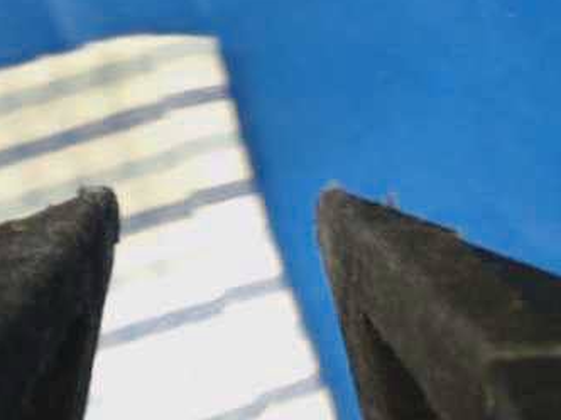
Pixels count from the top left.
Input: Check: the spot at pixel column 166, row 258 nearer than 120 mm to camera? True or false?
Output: false
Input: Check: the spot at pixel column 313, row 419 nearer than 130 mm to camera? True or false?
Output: false
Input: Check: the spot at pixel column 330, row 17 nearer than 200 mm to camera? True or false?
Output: false
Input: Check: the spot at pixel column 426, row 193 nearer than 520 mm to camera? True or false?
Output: true
